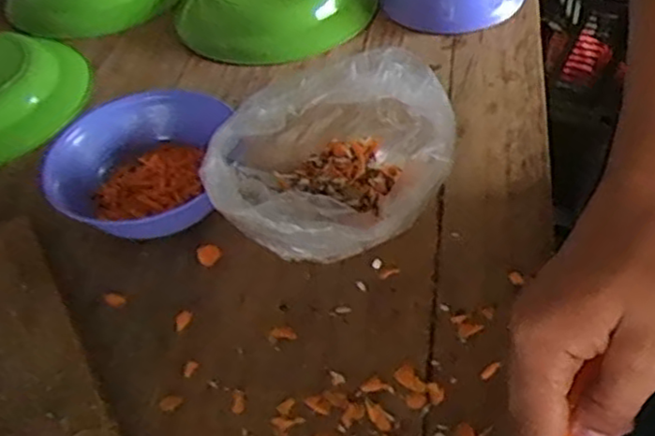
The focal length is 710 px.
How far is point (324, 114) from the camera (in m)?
0.460
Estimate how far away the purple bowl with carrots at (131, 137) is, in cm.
55.0
